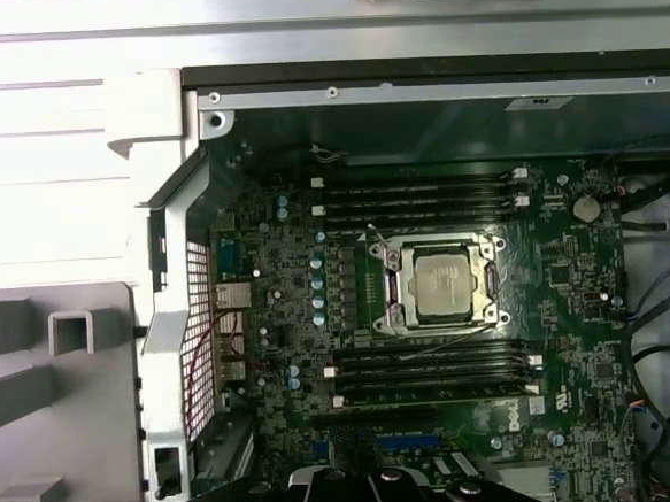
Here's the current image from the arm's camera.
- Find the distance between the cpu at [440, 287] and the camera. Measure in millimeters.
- It's 332 millimeters away.
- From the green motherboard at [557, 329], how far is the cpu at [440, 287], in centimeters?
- Roughly 9.7 centimeters in a straight line.
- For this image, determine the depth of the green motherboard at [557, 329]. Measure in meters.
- Approximately 0.343 meters.
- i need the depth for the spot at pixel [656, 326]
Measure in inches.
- It's 14.0 inches away.
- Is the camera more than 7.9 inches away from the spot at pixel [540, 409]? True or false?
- true
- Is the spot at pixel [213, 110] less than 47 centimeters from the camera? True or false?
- true
